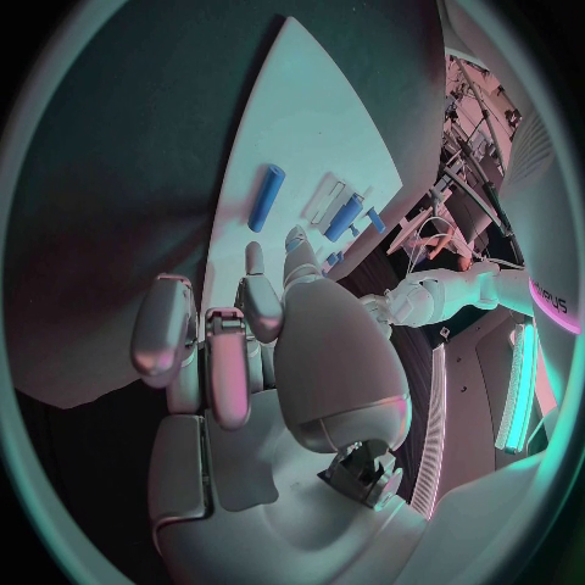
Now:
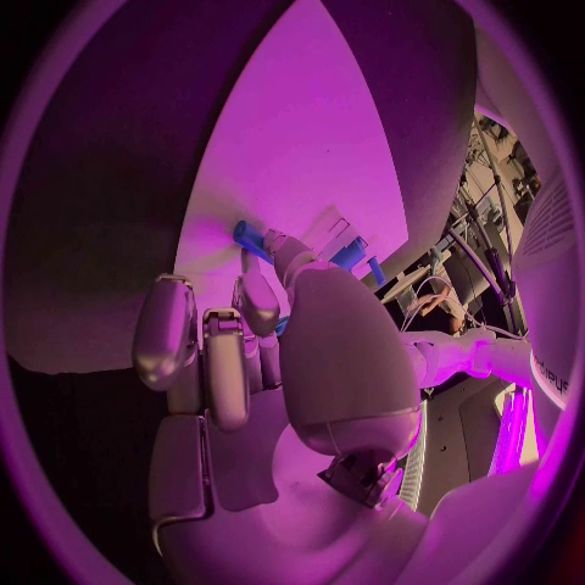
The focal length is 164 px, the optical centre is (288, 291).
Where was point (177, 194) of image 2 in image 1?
[209, 194]
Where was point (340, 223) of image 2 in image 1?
[338, 186]
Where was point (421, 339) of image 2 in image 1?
[426, 277]
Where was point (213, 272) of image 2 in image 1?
[239, 251]
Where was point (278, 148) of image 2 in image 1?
[283, 141]
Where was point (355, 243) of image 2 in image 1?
[352, 199]
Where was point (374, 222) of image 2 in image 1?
[367, 177]
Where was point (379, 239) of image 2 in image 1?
[374, 190]
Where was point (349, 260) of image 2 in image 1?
[349, 215]
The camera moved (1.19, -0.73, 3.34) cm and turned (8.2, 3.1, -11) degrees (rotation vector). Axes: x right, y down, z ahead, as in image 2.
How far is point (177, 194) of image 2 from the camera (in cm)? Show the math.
In image 1: (209, 194)
Lens distortion: too large to triangulate
Depth ≈ 7.8 cm
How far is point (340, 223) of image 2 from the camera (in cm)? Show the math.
In image 1: (338, 186)
Lens distortion: too large to triangulate
Depth ≈ 14.3 cm
